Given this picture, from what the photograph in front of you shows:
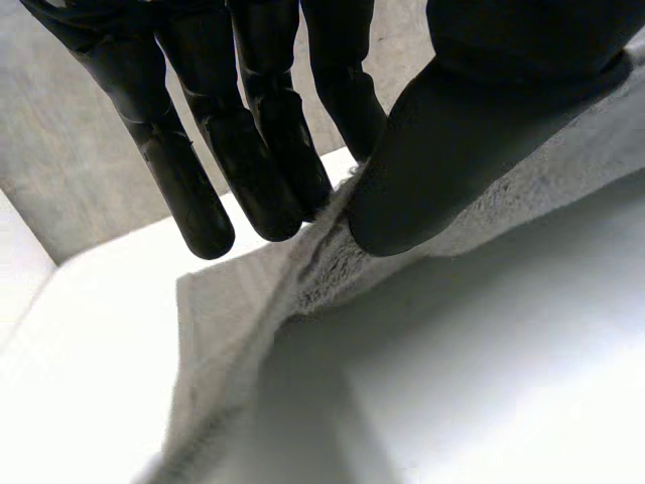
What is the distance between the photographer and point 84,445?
1.029 ft

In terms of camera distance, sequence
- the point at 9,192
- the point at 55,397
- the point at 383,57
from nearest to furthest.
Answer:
1. the point at 55,397
2. the point at 9,192
3. the point at 383,57

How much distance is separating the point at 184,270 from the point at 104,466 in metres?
0.255

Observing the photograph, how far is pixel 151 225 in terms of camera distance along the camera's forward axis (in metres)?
0.718

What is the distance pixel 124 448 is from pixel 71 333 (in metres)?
0.218

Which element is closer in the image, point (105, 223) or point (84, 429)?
point (84, 429)

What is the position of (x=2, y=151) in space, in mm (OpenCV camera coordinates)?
(-503, -147, 614)

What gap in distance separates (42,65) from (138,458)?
0.598 meters

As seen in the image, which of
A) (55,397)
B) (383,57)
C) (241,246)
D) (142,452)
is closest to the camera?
(142,452)

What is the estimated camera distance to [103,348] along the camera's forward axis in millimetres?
411

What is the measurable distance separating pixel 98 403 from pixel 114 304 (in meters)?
0.171

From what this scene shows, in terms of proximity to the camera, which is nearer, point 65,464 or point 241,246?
point 65,464

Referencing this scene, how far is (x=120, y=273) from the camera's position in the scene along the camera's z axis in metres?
0.566

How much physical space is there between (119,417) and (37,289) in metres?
0.384

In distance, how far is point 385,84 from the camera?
77.7cm

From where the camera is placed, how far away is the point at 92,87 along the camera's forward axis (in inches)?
24.49

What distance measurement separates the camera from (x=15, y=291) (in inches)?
21.42

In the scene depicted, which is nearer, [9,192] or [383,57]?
[9,192]

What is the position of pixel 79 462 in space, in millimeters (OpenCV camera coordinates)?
(-189, 168, 303)

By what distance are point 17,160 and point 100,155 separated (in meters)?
0.119

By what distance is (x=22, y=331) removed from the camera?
1.638 feet

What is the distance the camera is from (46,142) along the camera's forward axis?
2.064ft

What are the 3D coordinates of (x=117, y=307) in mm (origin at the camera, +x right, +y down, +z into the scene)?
(-251, 75, 479)
